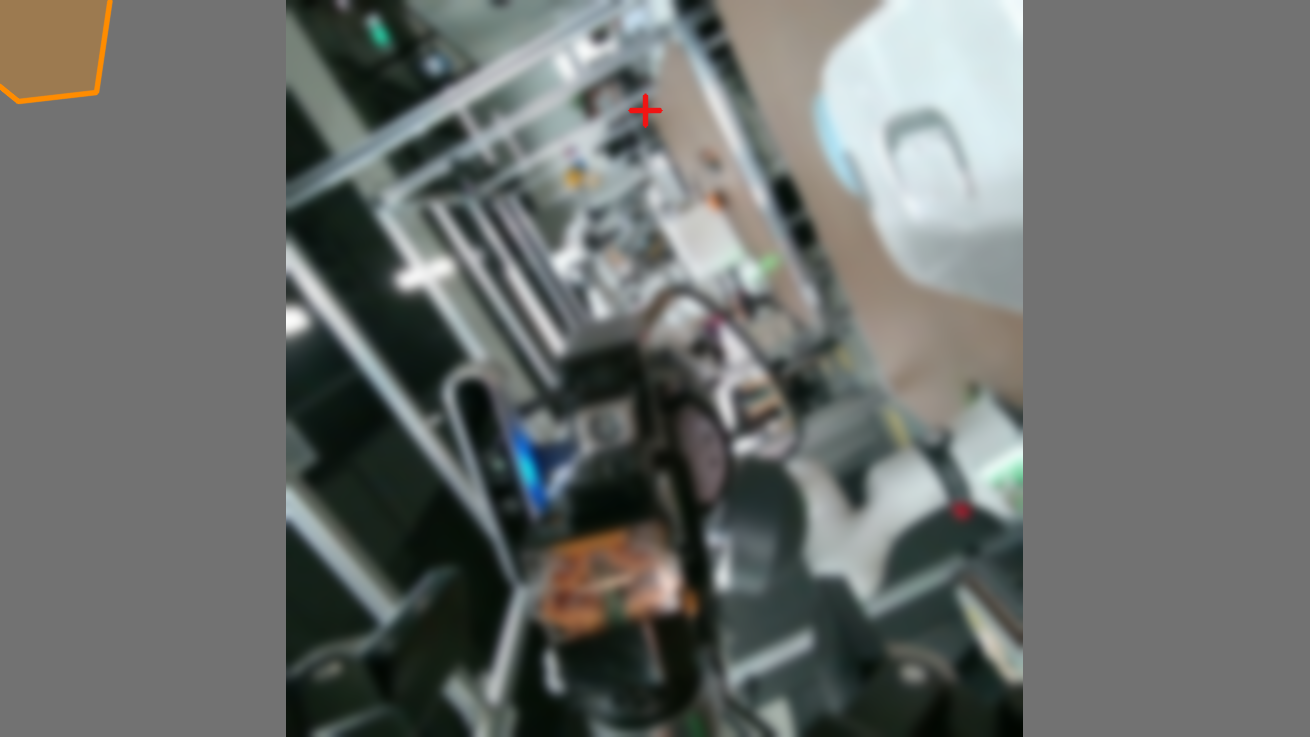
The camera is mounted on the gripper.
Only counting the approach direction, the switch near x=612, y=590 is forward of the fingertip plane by 3.8 centimeters.
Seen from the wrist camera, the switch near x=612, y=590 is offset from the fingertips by 1.4 centimeters to the left.
